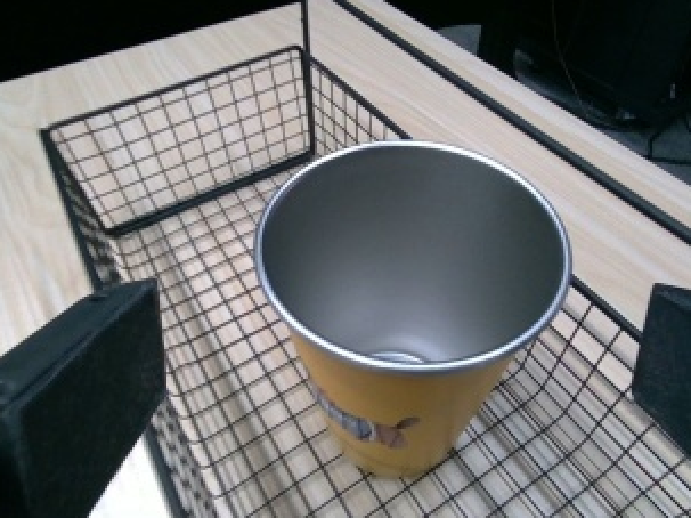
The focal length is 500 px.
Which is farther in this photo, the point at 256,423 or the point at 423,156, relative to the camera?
the point at 256,423

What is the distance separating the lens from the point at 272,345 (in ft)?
0.81

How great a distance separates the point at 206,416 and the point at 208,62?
326 mm

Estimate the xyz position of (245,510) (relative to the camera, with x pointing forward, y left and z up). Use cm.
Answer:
(19.8, 4.0, -10.1)

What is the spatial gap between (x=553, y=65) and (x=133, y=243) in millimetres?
1533

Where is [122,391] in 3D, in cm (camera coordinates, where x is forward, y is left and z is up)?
(7.5, 3.4, -2.0)

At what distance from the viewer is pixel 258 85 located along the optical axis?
40.7cm

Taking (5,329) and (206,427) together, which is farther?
(5,329)

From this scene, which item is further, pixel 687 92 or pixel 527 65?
pixel 527 65

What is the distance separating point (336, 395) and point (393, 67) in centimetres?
34.8

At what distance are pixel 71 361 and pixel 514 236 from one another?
13.4 centimetres

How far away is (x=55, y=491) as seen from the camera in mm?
60

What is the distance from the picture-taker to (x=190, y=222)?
0.30 metres

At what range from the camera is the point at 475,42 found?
1506 millimetres

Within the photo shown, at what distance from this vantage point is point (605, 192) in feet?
1.03

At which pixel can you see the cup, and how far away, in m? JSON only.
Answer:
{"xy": [413, 295], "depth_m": 0.212}

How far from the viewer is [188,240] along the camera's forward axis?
29.6 centimetres

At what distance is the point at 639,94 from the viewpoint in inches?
52.52
